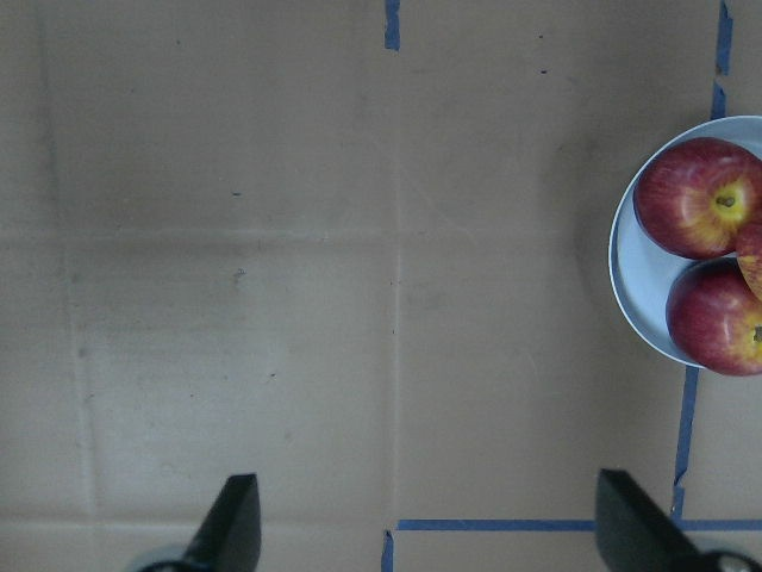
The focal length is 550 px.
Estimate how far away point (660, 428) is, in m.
0.435
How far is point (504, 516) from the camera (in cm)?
44.7
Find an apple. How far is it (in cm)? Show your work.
Location: (699, 190)
Edges: (697, 138), (697, 257)
Size in pixels = 257 - 138 = 119 px
Actual size ≈ 7.6 cm
Distance = focal length * actual size / size in pixels = 550 * 7.6 / 119 = 35.1 cm
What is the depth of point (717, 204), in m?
0.340
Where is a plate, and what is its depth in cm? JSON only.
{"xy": [644, 271], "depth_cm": 40.8}
